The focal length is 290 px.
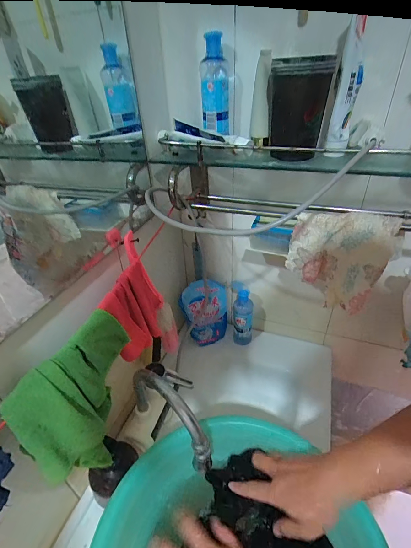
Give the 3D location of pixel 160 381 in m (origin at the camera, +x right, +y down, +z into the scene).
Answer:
(-0.061, 0.148, 0.396)

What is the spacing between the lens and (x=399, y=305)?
625 millimetres

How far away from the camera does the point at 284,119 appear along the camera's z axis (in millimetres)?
525

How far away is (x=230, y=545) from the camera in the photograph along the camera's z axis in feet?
1.262

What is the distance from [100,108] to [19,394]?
1.879 ft

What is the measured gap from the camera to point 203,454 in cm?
38.9

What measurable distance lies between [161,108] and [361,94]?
37.7 cm

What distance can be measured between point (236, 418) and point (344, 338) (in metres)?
0.385

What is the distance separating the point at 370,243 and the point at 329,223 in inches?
2.74

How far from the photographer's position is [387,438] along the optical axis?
0.344m

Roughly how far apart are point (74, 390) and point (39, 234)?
52.9 cm

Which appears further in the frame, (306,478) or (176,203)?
(176,203)

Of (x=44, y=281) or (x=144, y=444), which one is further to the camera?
(x=44, y=281)

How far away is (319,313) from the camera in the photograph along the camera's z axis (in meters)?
0.711

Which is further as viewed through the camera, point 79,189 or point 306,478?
point 79,189

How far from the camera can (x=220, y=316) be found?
75.9 centimetres

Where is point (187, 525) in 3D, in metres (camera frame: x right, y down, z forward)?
(-0.024, 0.347, 0.397)

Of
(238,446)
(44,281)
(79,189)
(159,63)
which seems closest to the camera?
(238,446)

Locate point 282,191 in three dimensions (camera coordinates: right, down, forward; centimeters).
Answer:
(15.1, -16.2, 56.9)

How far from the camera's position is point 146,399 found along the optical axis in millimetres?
518

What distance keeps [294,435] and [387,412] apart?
0.486m

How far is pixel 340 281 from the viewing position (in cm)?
52.3

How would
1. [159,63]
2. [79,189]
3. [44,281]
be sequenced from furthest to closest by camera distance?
[44,281] → [79,189] → [159,63]
